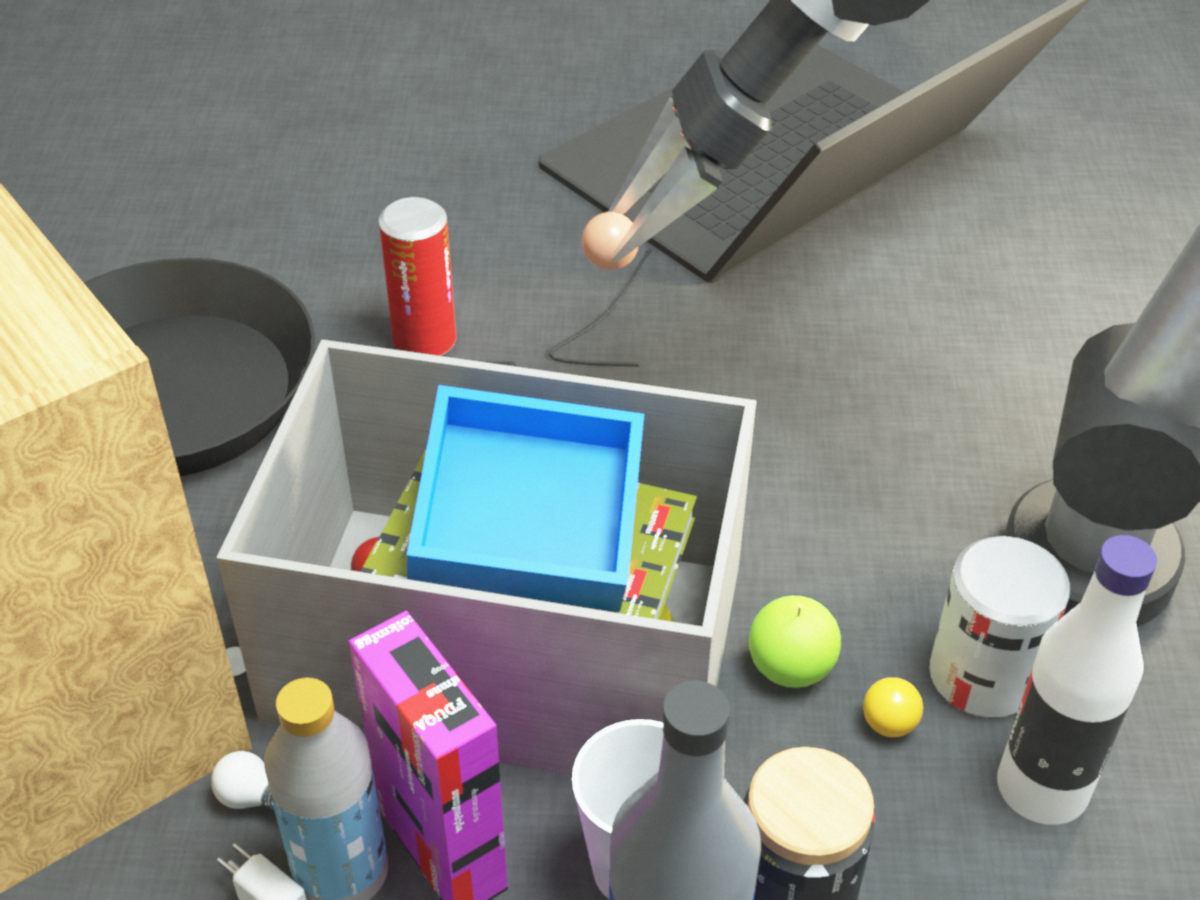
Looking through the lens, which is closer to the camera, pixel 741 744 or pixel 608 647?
pixel 608 647

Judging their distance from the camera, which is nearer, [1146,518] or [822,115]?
[1146,518]

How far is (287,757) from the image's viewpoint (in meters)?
0.880

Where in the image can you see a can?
(418, 276)

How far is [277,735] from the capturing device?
2.917ft

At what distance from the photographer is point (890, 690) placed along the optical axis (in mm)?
1047

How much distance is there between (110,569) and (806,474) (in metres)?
0.564

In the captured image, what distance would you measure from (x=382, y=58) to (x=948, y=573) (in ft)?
2.771

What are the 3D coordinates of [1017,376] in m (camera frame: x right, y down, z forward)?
(0.347, -0.061, 1.317)

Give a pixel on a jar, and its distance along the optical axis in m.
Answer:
(811, 826), 0.872 m

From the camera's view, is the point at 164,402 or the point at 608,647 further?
the point at 164,402

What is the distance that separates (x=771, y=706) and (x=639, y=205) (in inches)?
21.76

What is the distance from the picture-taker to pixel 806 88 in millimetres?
1593

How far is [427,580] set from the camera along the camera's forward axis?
0.980 m

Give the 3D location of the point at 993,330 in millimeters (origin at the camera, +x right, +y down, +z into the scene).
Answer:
(337, -102, 1357)

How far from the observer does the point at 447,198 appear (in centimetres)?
148.2

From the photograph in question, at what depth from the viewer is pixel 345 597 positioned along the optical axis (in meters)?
0.955

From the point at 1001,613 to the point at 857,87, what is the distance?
0.755m

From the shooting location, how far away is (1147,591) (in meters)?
1.112
